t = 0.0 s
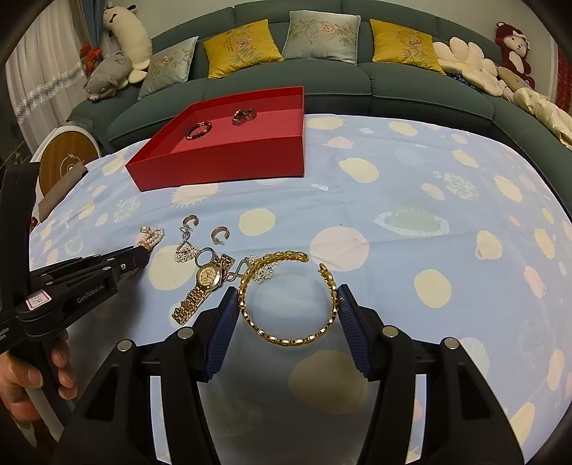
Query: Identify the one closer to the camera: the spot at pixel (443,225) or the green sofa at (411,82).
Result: The spot at pixel (443,225).
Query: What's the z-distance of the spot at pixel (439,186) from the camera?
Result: Around 210 mm.
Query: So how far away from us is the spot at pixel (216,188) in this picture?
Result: Around 247 mm.
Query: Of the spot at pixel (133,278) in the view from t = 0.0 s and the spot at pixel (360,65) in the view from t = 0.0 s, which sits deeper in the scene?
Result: The spot at pixel (360,65) in the view from t = 0.0 s.
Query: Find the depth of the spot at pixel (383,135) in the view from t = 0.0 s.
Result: Around 292 mm.
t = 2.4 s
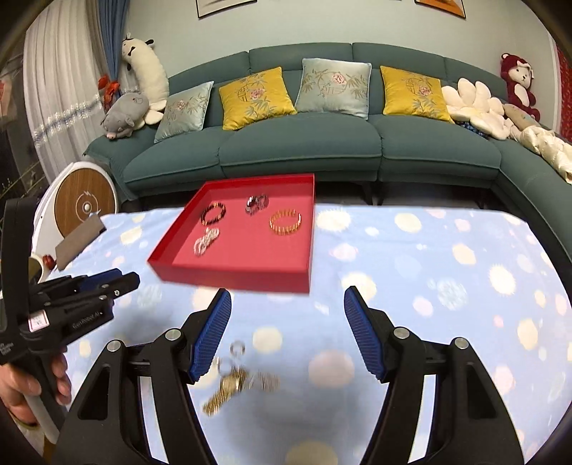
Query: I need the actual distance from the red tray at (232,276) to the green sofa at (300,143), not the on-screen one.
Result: Around 722 mm.
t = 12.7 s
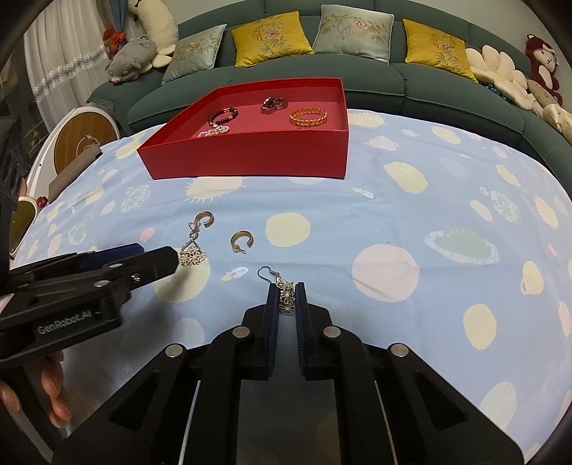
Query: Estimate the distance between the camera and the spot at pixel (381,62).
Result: Around 726 mm.
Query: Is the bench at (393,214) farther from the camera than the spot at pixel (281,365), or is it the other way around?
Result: The bench at (393,214).
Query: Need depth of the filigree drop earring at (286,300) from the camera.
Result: Around 131 mm.
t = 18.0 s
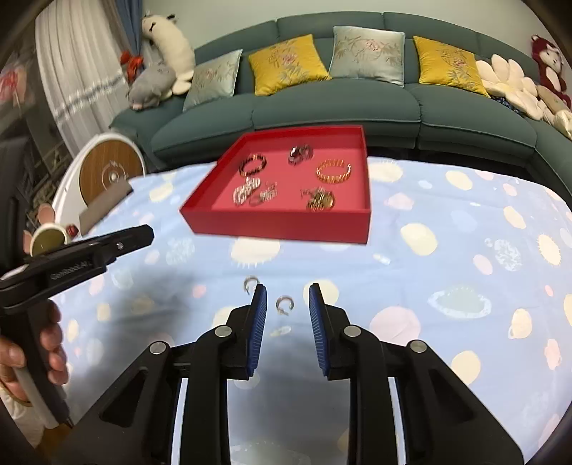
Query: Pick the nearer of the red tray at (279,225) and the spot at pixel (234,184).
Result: The red tray at (279,225).
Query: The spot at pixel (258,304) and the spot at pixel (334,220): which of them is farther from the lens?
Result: The spot at pixel (334,220).
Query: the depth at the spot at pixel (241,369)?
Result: Around 63 mm.
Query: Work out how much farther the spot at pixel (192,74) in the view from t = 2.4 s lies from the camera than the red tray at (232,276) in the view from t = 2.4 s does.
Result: Around 983 mm.
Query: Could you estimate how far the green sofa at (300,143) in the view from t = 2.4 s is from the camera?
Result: Around 844 mm.
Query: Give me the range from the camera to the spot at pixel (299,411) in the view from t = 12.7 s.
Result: Around 88 mm.
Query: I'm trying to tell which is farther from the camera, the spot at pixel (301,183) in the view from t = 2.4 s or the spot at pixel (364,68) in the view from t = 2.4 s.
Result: The spot at pixel (364,68) in the view from t = 2.4 s.
